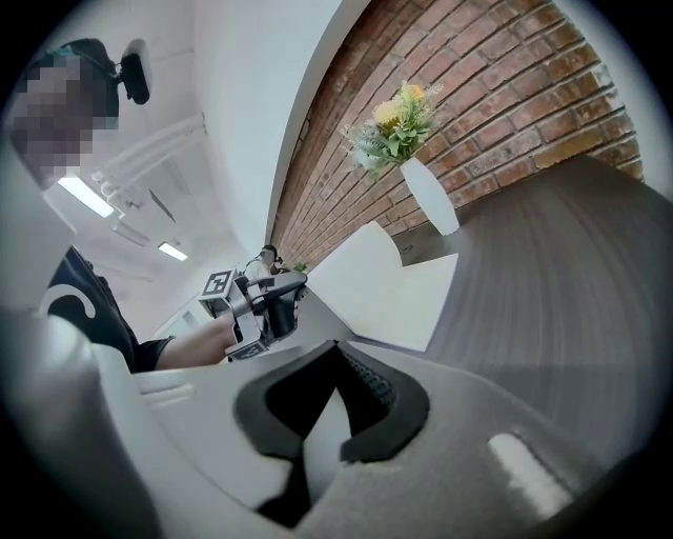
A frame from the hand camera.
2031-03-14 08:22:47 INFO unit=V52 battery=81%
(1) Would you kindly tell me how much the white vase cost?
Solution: Sorry, the photo can't show its price.
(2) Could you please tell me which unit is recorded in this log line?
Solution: The unit is V52.
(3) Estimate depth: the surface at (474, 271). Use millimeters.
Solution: 203 millimeters
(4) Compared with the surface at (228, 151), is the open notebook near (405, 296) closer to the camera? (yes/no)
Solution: yes
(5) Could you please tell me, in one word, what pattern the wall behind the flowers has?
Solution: Brick
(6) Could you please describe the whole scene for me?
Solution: This is a wide, fisheye view over a dark grey tabletop, with a dark gripper in the foreground. A white vase of flowers and a pale, open folded item sit on the table near a wall. On the left, a person with a blurred face and a head-mounted device is holding another gripper-like device, and there are bright ceiling lights behind them.
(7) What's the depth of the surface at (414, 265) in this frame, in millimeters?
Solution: 361 millimeters
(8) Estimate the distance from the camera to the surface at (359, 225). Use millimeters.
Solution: 830 millimeters
